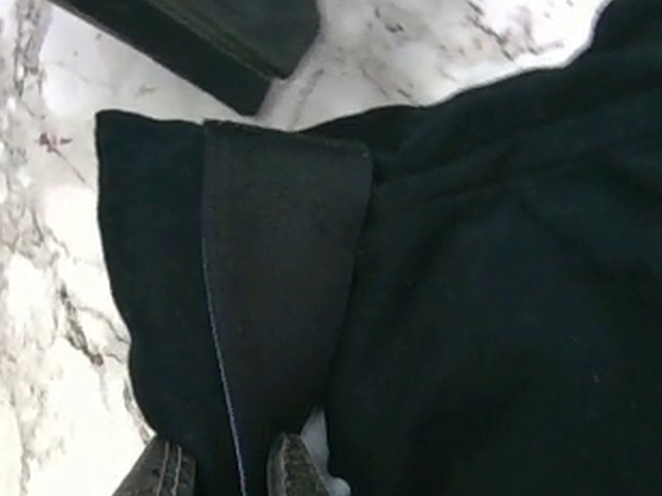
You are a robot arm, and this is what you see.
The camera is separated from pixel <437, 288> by 6.2in.
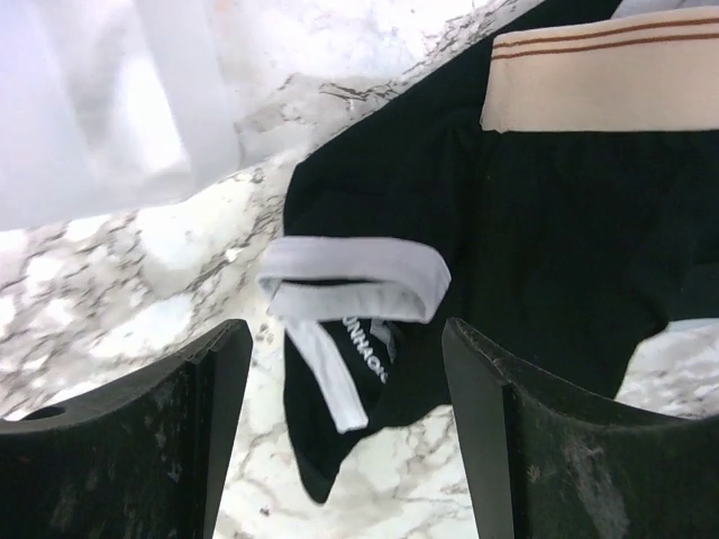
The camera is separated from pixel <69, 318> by 9.7in.
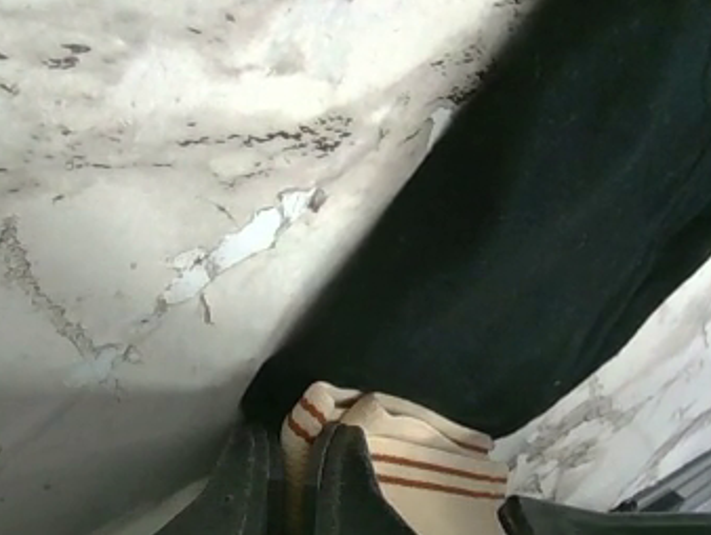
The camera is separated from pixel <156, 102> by 3.9in.
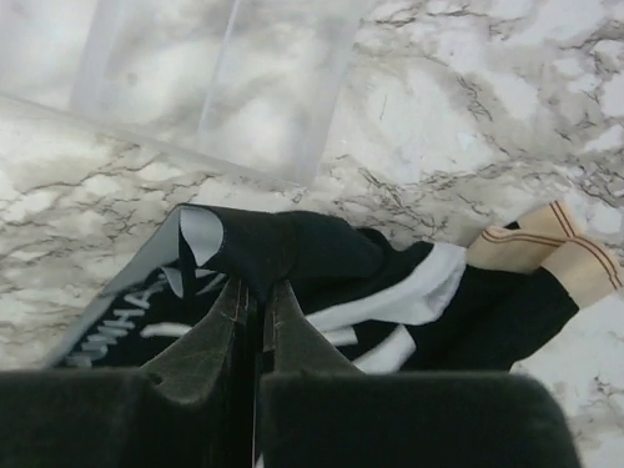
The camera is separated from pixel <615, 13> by 15.6in.
